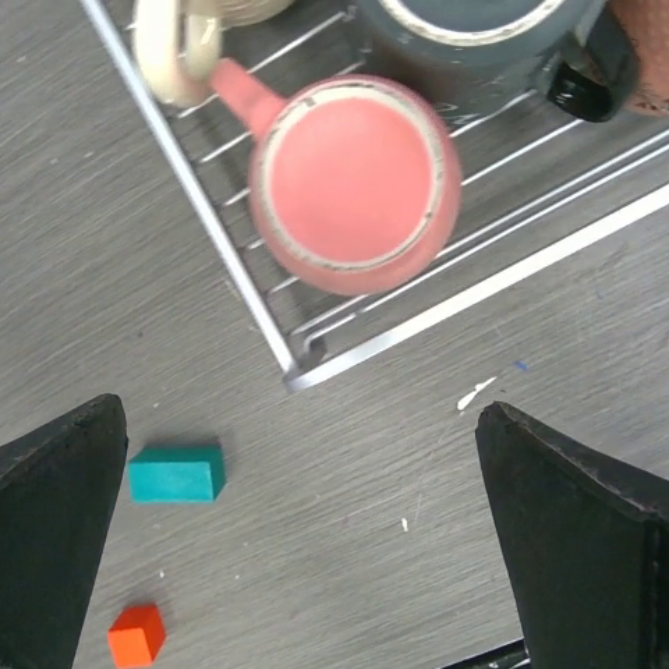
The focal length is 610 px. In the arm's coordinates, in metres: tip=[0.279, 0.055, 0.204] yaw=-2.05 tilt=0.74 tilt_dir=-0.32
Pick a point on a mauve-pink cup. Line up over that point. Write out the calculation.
Mauve-pink cup: pixel (354, 163)
Spot straight below the gripper: (339, 352)
Gap right in the image: about 0.011 m
Gap up in the image: about 0.066 m
Image right, in the arm's axes = (cos(yaw), sin(yaw)) = (cos(-2.05), sin(-2.05)) = (-0.461, -0.887)
Image up, in the arm's axes = (-sin(yaw), cos(yaw)) = (0.887, -0.461)
Move = gap right * image right + gap up * image up = 0.011 * (-0.461, -0.887) + 0.066 * (0.887, -0.461) = (0.053, -0.040) m
New position = tip + move = (0.279, 0.055) + (0.053, -0.040) = (0.332, 0.015) m
Length of the move = sqrt(0.053^2 + (-0.040)^2) = 0.066 m
Already lined up (within 0.02 m)? 0.066 >= 0.02, so no
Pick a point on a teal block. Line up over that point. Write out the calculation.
Teal block: pixel (177, 474)
Spot straight below the gripper: (339, 352)
Gap right in the image: about -0.098 m
Gap up in the image: about -0.084 m
Image right, in the arm's axes = (cos(yaw), sin(yaw)) = (cos(-2.05), sin(-2.05)) = (-0.461, -0.887)
Image up, in the arm's axes = (-sin(yaw), cos(yaw)) = (0.887, -0.461)
Move = gap right * image right + gap up * image up = -0.098 * (-0.461, -0.887) + (-0.084) * (0.887, -0.461) = (-0.029, 0.126) m
New position = tip + move = (0.279, 0.055) + (-0.029, 0.126) = (0.250, 0.181) m
Length of the move = sqrt((-0.029)^2 + 0.126^2) = 0.129 m
Already lined up (within 0.02 m)? 0.129 >= 0.02, so no
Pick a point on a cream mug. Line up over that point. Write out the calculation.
Cream mug: pixel (177, 75)
Spot straight below the gripper: (339, 352)
Gap right in the image: about -0.058 m
Gap up in the image: about 0.105 m
Image right, in the arm's axes = (cos(yaw), sin(yaw)) = (cos(-2.05), sin(-2.05)) = (-0.461, -0.887)
Image up, in the arm's axes = (-sin(yaw), cos(yaw)) = (0.887, -0.461)
Move = gap right * image right + gap up * image up = -0.058 * (-0.461, -0.887) + 0.105 * (0.887, -0.461) = (0.120, 0.003) m
New position = tip + move = (0.279, 0.055) + (0.120, 0.003) = (0.399, 0.058) m
Length of the move = sqrt(0.120^2 + 0.003^2) = 0.120 m
Already lined up (within 0.02 m)? 0.120 >= 0.02, so no
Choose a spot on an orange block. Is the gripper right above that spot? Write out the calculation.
Orange block: pixel (135, 634)
Spot straight below the gripper: (339, 352)
Gap right in the image: about -0.131 m
Gap up in the image: about -0.190 m
Image right, in the arm's axes = (cos(yaw), sin(yaw)) = (cos(-2.05), sin(-2.05)) = (-0.461, -0.887)
Image up, in the arm's axes = (-sin(yaw), cos(yaw)) = (0.887, -0.461)
Move = gap right * image right + gap up * image up = -0.131 * (-0.461, -0.887) + (-0.190) * (0.887, -0.461) = (-0.108, 0.204) m
New position = tip + move = (0.279, 0.055) + (-0.108, 0.204) = (0.171, 0.259) m
Length of the move = sqrt((-0.108)^2 + 0.204^2) = 0.231 m
Lined up (within 0.02 m)? 0.231 >= 0.02, so no
